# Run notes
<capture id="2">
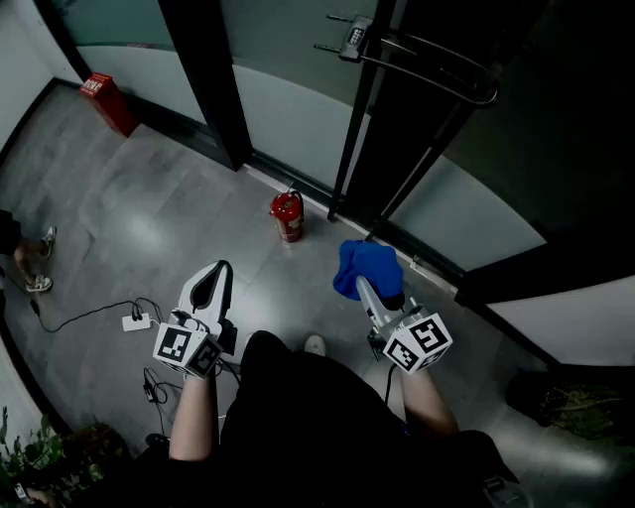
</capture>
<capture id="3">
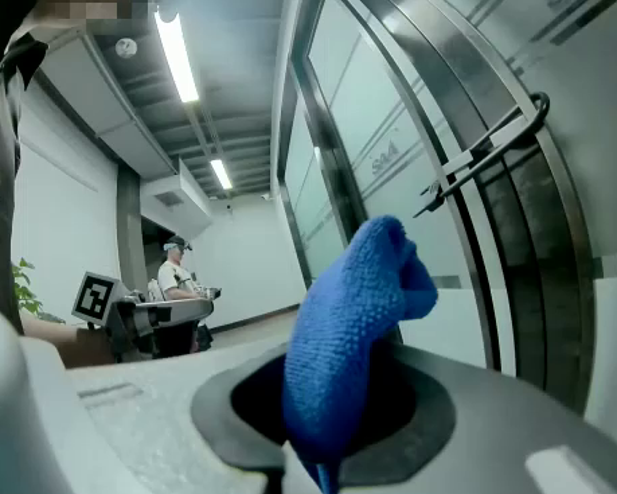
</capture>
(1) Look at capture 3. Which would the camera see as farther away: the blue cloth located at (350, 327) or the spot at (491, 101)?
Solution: the spot at (491, 101)
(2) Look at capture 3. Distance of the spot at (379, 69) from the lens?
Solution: 60.3 centimetres
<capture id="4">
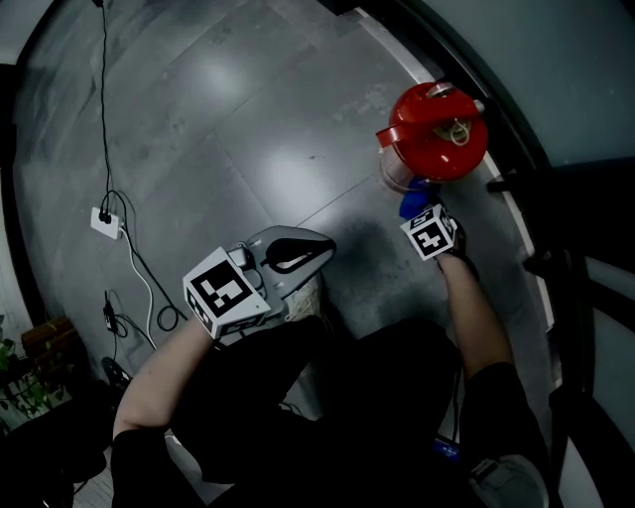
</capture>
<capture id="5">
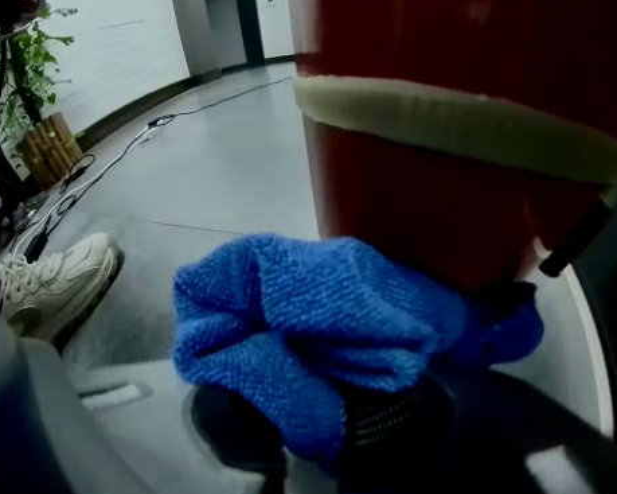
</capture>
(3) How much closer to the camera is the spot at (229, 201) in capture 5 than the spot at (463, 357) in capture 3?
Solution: 29.1 centimetres
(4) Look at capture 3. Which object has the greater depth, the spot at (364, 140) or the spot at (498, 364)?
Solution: the spot at (364, 140)
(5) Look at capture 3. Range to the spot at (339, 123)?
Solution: 105.0 centimetres
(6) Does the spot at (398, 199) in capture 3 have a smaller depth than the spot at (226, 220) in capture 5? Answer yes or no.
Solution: no
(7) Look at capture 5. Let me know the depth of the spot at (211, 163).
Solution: 38.3 centimetres
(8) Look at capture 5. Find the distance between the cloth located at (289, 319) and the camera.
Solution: 6.9 centimetres
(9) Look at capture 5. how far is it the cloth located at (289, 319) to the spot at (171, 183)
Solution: 41.7 centimetres
